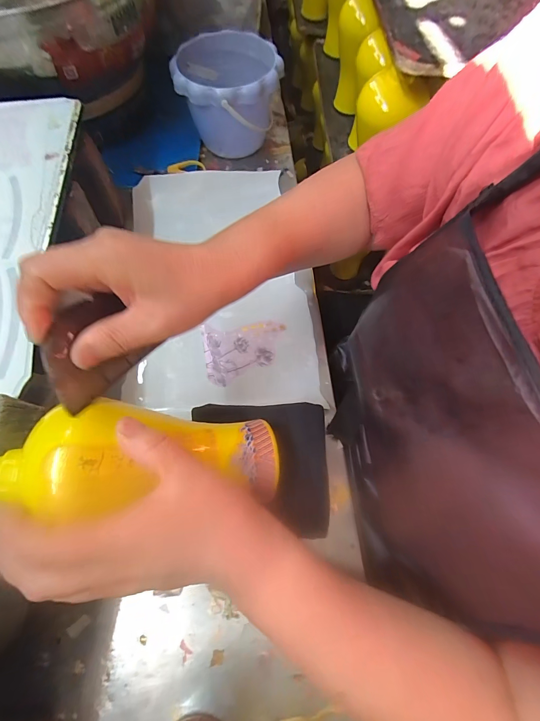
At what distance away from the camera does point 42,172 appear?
0.342m

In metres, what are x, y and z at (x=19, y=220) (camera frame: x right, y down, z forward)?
(-0.242, -0.136, 0.316)

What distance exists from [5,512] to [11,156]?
1.210 ft

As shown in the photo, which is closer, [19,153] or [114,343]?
[114,343]

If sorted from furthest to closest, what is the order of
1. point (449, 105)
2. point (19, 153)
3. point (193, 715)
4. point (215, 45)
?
point (215, 45)
point (19, 153)
point (193, 715)
point (449, 105)

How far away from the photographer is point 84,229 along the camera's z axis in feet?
1.215

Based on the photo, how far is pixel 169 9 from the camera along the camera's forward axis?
0.568m

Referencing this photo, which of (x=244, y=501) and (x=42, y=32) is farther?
(x=42, y=32)

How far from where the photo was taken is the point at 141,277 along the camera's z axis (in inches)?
7.51

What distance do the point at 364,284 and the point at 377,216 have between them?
52.6 cm

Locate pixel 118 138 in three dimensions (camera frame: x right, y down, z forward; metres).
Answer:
(-0.245, -0.361, 0.530)

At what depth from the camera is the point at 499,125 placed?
0.633 feet

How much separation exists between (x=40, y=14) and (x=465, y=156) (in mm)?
468

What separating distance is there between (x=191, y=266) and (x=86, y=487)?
0.144 metres

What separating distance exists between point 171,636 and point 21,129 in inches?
21.41

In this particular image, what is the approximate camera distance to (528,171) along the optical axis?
0.174m

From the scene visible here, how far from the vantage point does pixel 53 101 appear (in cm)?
37.7

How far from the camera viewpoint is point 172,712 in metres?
0.277

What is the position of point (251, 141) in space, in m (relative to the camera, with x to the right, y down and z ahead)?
(-0.030, -0.346, 0.516)

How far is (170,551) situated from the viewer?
0.609 feet

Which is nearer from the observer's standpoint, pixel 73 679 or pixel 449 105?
pixel 449 105

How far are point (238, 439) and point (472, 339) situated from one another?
0.569 feet

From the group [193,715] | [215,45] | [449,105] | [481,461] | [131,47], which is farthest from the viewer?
[215,45]
